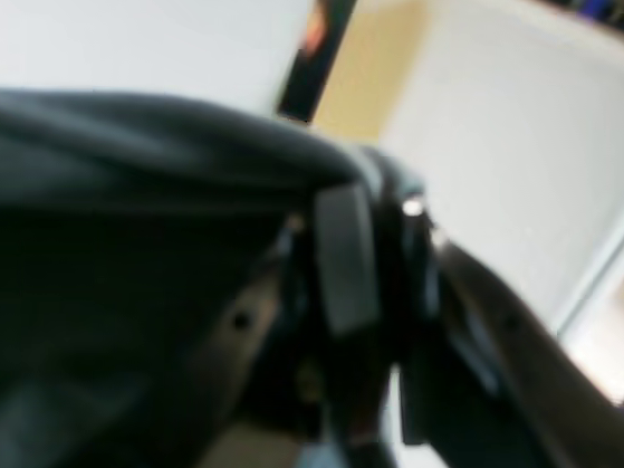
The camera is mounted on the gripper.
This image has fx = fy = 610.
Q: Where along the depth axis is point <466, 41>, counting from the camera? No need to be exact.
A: 51 cm.
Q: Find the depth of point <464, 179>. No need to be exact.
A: 47 cm.
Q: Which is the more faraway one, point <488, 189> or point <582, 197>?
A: Point <488, 189>.
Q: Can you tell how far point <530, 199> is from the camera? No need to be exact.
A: 39 cm.
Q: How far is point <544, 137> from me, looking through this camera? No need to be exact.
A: 39 cm.
